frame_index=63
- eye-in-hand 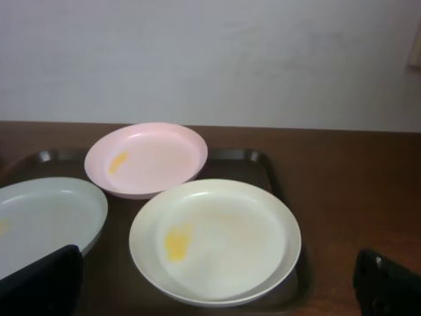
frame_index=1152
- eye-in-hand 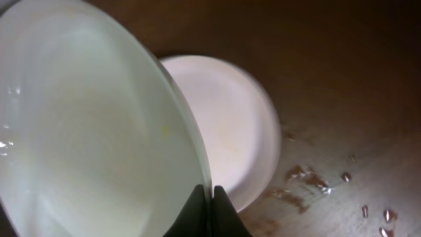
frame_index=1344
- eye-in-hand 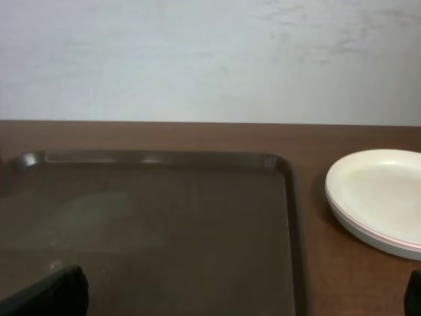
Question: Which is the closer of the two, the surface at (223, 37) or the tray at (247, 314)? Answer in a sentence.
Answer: That's the tray at (247, 314).

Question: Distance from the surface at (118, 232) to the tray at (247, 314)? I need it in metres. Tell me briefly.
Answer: Looks like 0.173 metres.

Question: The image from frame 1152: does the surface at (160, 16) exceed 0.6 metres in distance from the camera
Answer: No.

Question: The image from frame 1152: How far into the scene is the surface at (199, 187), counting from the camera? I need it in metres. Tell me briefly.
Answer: 0.088 metres from the camera.

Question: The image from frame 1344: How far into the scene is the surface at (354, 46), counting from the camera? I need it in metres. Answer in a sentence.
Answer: I'd say 0.534 metres.

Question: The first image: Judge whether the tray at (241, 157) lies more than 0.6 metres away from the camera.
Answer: No.

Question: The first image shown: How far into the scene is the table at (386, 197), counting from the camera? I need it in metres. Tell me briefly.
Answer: Estimated at 0.402 metres.

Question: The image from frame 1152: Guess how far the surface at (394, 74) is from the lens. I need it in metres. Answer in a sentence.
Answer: That's 0.272 metres.

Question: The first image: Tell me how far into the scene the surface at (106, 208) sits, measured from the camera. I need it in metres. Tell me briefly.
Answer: About 0.353 metres from the camera.

